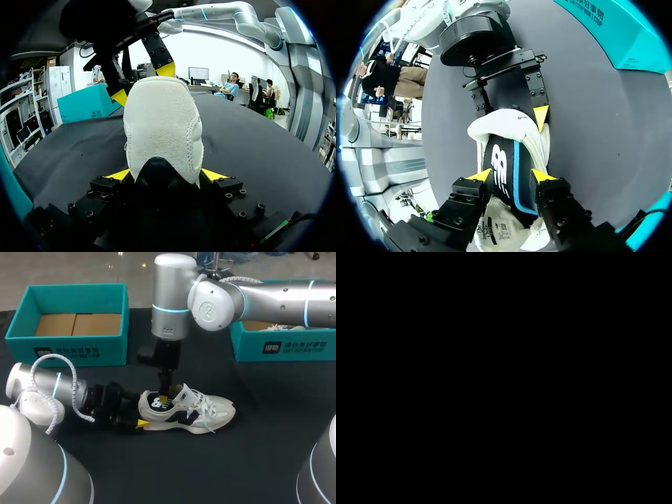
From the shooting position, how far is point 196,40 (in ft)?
8.056

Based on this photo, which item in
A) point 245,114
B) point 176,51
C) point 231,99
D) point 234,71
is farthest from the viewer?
point 234,71

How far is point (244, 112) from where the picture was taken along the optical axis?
0.389 m

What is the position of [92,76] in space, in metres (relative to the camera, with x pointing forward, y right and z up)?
(2.725, -2.451, 1.692)

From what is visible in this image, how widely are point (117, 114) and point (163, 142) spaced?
1.371 ft

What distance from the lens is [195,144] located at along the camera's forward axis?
0.259ft

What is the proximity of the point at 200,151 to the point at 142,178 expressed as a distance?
0.049 m

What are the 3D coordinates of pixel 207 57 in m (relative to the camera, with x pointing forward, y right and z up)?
(2.679, 1.218, 2.142)

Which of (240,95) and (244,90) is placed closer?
(244,90)

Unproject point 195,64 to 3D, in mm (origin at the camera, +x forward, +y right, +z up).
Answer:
(2774, 829, 1878)

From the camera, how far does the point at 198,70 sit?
2.773 m

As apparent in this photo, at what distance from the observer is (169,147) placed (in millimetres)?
75

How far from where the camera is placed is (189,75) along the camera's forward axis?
2.827 meters

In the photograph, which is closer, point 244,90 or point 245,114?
point 245,114

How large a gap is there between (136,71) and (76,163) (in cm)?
277.2

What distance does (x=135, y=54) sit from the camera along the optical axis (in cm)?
257.2

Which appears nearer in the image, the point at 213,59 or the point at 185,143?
the point at 185,143

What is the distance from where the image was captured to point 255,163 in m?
0.134

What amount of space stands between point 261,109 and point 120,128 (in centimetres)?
314.0

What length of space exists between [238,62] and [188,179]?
13.769 ft

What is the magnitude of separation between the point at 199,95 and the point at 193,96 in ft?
0.239

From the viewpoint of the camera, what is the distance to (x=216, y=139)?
21.5cm

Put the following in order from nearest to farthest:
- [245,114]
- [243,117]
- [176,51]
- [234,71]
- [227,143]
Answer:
[227,143], [243,117], [245,114], [176,51], [234,71]
